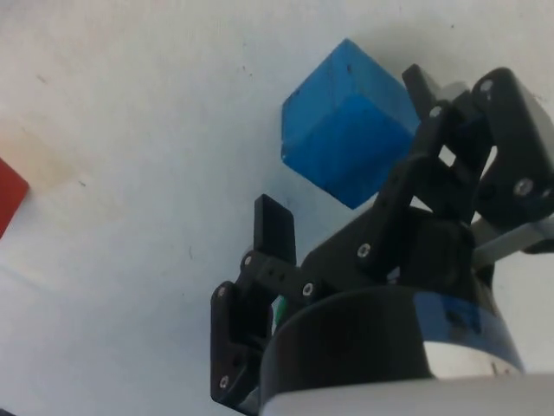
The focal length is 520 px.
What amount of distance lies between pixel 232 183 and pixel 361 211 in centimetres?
8.3

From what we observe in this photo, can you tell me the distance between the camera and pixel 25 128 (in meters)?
0.290

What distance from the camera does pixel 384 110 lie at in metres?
0.224

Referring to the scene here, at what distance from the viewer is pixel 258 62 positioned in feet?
0.862

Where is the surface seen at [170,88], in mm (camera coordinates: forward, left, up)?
(273, 56, 66)

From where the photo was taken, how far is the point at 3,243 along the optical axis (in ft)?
1.158

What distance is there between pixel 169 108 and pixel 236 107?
0.118 feet

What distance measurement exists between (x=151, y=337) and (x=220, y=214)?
15.3cm

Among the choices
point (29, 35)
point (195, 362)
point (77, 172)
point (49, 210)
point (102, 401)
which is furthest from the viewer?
point (102, 401)

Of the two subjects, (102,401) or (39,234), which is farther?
(102,401)

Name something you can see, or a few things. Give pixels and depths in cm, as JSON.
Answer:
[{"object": "blue cube", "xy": [346, 135], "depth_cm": 23.0}]

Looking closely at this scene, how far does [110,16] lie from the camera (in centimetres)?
24.7

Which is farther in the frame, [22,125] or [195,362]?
[195,362]

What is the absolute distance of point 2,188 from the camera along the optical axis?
0.976 ft

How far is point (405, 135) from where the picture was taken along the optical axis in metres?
0.230

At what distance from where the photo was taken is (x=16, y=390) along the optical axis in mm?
492

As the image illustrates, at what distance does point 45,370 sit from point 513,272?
1.290 ft

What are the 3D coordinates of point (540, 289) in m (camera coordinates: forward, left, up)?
(0.387, -0.191, -0.053)
